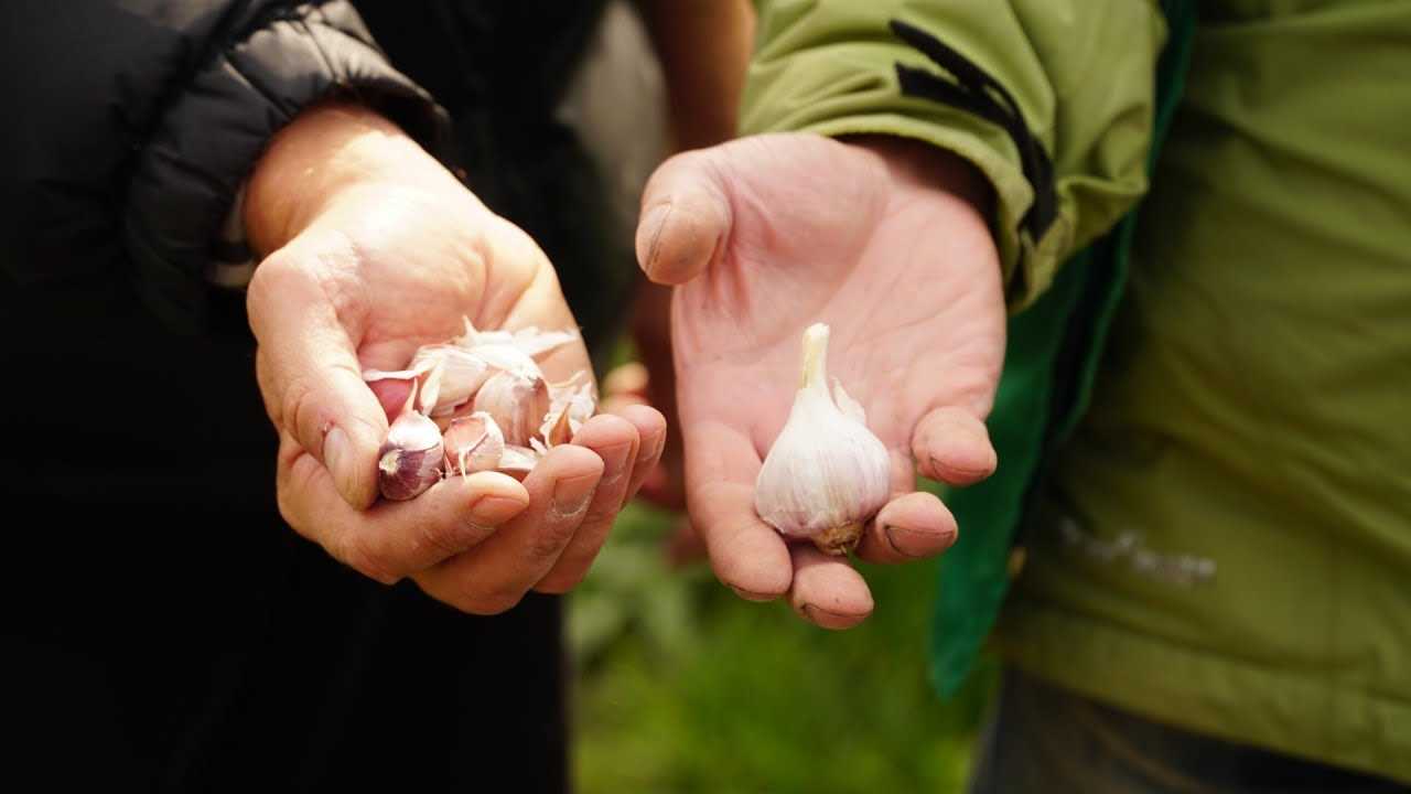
[request] In this picture, how far from the camera is the purple-skinned garlic clove at 409,457? Report lengths in cm. No need to be exact. Tell me briefly.
[reply] About 54 cm.
[request] Quick one: is the purple-skinned garlic clove at 409,457 under 3 cm wide? (yes/no)
[reply] yes
